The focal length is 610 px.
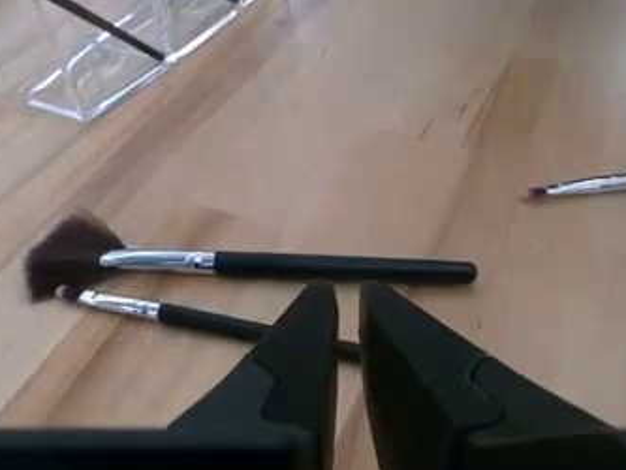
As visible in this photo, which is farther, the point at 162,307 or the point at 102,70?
the point at 102,70

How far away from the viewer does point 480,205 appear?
0.218 metres

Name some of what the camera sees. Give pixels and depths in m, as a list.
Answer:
- thinner brush (194, 316): 0.190 m
- fan brush (249, 262): 0.202 m

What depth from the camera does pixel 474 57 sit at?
285mm

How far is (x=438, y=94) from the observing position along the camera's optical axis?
267mm

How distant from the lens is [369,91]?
0.273 metres

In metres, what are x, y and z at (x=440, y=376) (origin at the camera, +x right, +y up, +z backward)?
(0.015, -0.016, -0.072)

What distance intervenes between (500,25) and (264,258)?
18.8 cm

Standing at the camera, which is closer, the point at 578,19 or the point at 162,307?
the point at 162,307

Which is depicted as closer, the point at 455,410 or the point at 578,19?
the point at 455,410

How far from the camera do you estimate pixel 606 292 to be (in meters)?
0.188

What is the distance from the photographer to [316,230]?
21.6 cm

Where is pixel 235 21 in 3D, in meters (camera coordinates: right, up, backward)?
(-0.043, 0.119, -0.332)

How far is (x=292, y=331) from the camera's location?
0.084 metres

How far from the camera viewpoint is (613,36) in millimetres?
288

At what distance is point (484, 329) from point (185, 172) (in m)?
0.131

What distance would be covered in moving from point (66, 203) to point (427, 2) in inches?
8.51

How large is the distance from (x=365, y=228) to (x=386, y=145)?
0.152 feet
